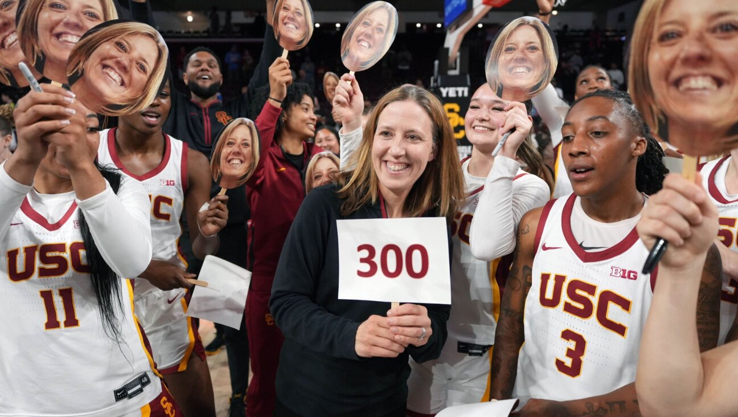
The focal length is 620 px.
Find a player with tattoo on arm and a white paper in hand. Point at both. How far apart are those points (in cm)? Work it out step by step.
Player with tattoo on arm: at (588, 274), depth: about 146.3 cm
White paper in hand: at (394, 260), depth: about 141.1 cm
Difference across the image: about 46.0 cm
Depth difference = 146.3 - 141.1 = 5.2 cm
Total distance = sqrt(difference across the image^2 + depth difference^2) = sqrt(46.0^2 + 5.2^2) = 46.3 cm
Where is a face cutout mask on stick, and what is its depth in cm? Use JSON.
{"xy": [118, 67], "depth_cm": 135.4}
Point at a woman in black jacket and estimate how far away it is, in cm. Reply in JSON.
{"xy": [308, 269], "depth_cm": 155.0}
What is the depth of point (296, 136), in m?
2.68
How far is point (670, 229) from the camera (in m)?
1.00
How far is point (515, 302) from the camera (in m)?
1.62
